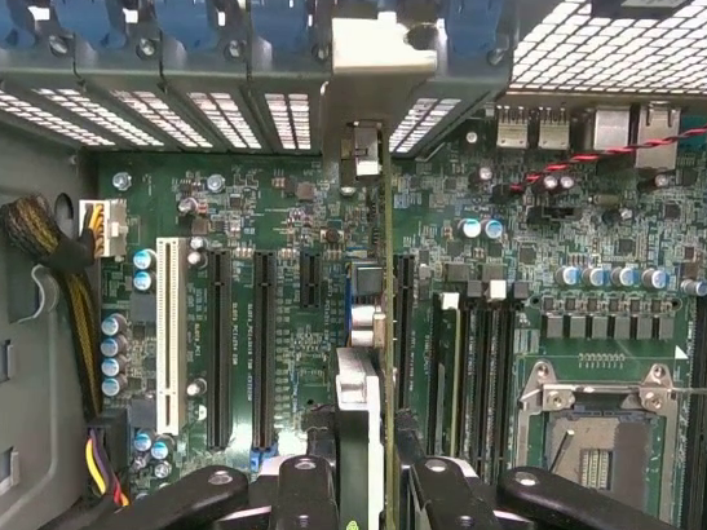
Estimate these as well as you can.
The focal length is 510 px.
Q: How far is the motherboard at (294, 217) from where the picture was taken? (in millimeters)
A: 229 mm
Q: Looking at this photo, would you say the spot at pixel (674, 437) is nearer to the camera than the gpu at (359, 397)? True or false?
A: false
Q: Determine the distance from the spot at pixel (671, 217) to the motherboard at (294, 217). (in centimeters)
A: 17.4 cm
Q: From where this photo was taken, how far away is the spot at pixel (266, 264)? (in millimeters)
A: 222 mm
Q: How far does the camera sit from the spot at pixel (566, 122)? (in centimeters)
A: 22.0 cm
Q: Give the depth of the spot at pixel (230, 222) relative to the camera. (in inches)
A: 9.0 in
